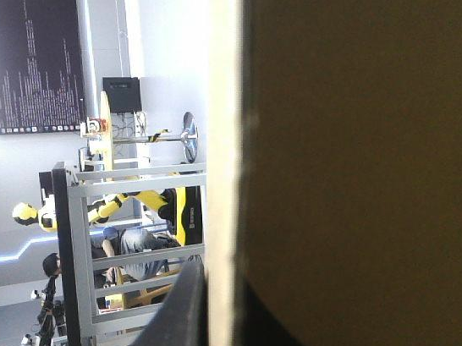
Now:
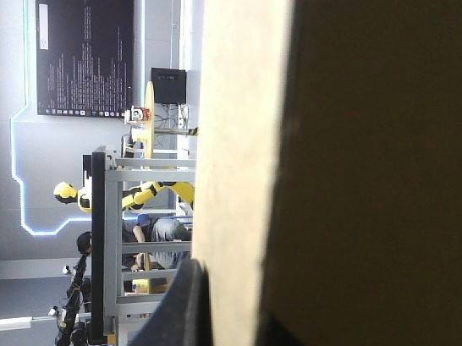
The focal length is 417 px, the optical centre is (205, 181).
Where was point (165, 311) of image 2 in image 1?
on the gripper
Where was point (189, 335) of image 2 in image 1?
on the gripper
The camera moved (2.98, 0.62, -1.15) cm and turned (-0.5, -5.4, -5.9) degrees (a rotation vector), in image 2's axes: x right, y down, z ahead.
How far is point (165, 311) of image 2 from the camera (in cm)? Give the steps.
In image 1: it moves with the camera, so can't triangulate
Depth by eye ~ 8.8 cm
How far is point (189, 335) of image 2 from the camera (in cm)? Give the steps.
In image 1: it moves with the camera, so can't triangulate
Depth by eye ~ 7.9 cm
